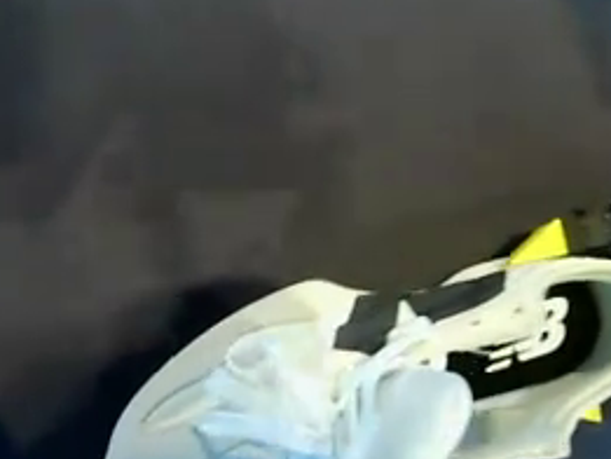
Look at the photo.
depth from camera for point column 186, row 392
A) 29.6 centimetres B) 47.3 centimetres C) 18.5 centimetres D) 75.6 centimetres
C) 18.5 centimetres
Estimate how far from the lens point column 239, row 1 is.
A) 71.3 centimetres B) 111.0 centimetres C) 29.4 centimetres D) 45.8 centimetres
C) 29.4 centimetres
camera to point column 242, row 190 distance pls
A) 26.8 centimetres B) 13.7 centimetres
A) 26.8 centimetres
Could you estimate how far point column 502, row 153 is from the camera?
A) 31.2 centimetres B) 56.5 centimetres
A) 31.2 centimetres
